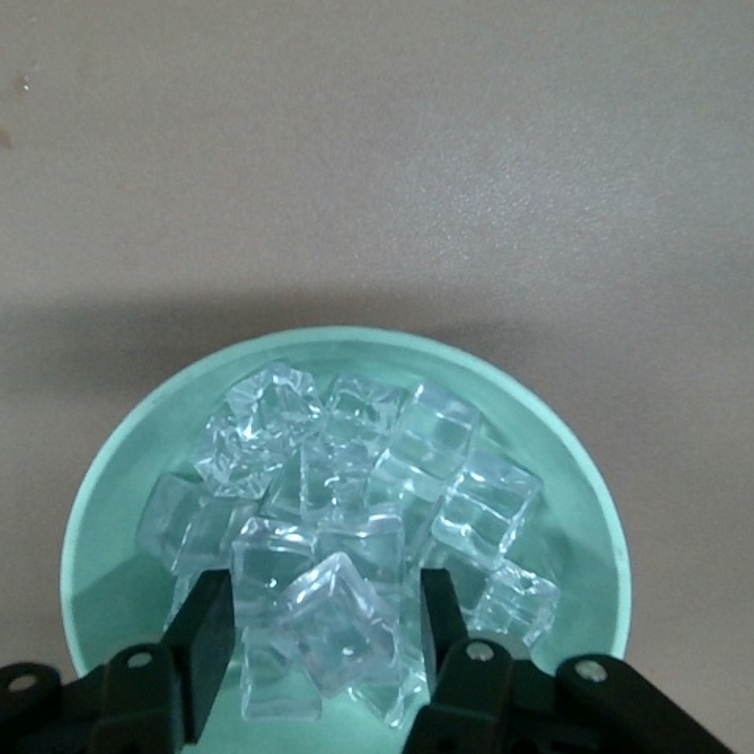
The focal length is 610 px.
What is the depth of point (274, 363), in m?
0.156
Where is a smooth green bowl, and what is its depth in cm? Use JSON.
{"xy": [115, 589], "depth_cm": 15.9}
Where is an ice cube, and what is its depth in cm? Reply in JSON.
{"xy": [272, 550], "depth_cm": 17.0}
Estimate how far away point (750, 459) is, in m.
0.190
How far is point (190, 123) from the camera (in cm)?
17.6
